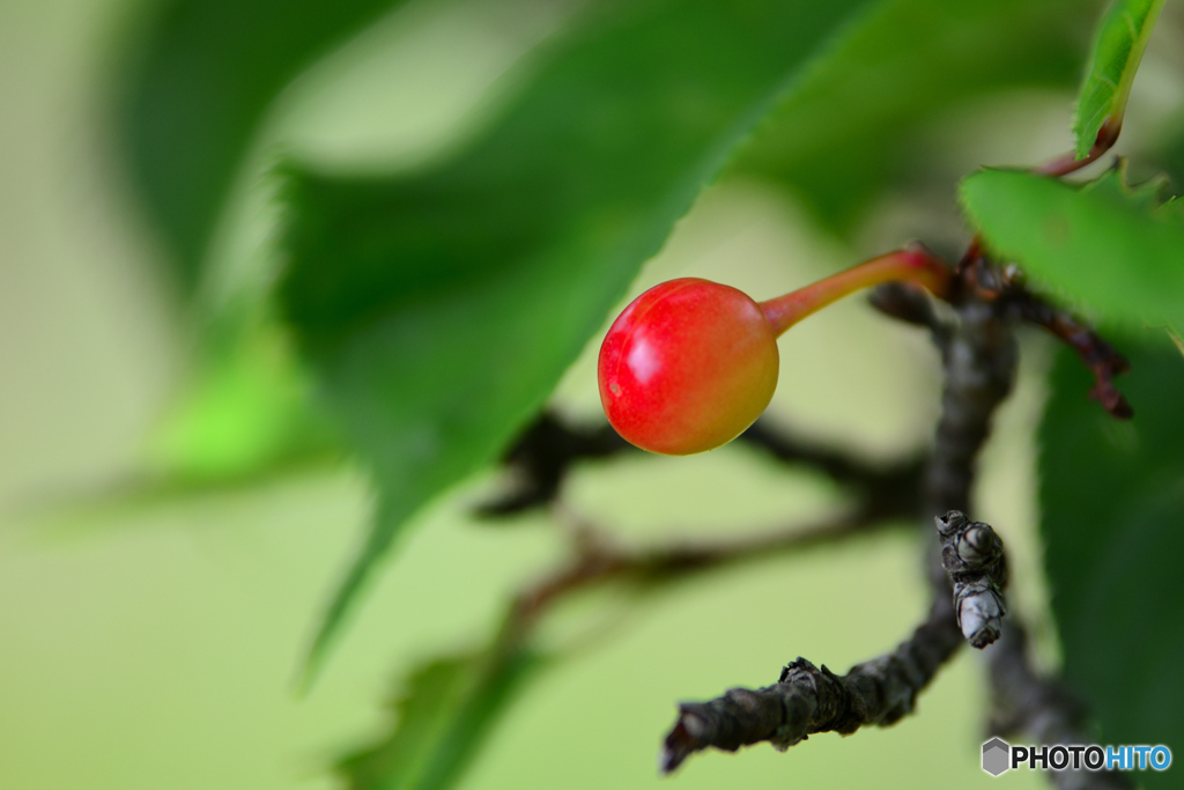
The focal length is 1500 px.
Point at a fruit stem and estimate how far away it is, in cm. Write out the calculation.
Position in the image: (859, 280)
Opposite edges: (762, 310), (942, 260)
Span in pixels = √((942 − 762)² + (310 − 260)²) = 187 px
Actual span ≈ 1.1 cm
Distance = focal length × actual span ÷ span in pixels = 1500 × 1.1 ÷ 187 = 8.8 cm
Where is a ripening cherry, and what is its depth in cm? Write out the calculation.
Position in the image: (719, 352)
Opposite edges: (605, 406), (927, 252)
Span in pixels = √((927 − 605)² + (406 − 252)²) = 357 px
Actual span ≈ 2.0 cm
Distance = focal length × actual span ÷ span in pixels = 1500 × 2.0 ÷ 357 = 8.4 cm
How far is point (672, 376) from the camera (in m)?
0.08
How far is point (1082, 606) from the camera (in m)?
0.12
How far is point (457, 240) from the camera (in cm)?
13.0
